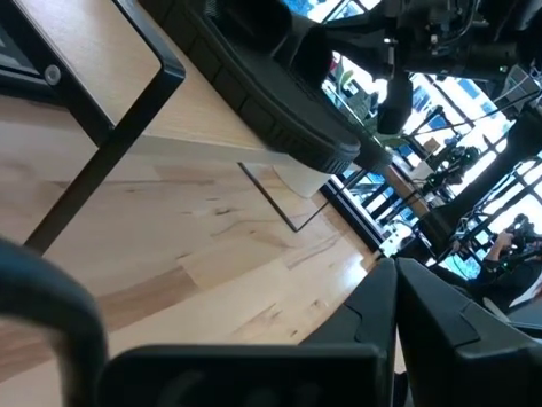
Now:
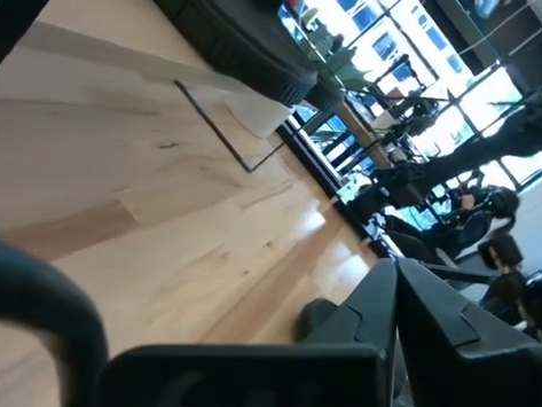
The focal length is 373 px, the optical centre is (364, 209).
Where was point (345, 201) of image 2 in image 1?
[388, 254]
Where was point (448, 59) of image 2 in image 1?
[482, 106]
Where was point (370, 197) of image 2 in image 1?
[412, 249]
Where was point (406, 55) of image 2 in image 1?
[440, 106]
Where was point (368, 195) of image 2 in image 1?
[410, 247]
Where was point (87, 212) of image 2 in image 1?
[155, 280]
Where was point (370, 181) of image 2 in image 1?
[412, 232]
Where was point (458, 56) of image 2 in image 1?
[493, 104]
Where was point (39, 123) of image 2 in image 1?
[119, 200]
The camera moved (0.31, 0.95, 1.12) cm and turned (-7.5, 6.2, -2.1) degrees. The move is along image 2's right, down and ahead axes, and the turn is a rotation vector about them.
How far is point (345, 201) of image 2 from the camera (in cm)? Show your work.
In image 1: (388, 254)
Lens distortion: small
With the camera's turn undone = (388, 254) rotated by (7.5, -6.2, 2.1) degrees = (347, 205)
Shift in y = 205 - 201 = 4 px, too small to triangulate
Depth ~ 78.4 cm
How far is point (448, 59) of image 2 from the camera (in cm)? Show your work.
In image 1: (482, 106)
Lens distortion: small
With the camera's turn undone = (482, 106) rotated by (7.5, -6.2, 2.1) degrees = (448, 59)
Shift in x = 448 - 448 = 0 px, too small to triangulate
Depth ~ 407.9 cm
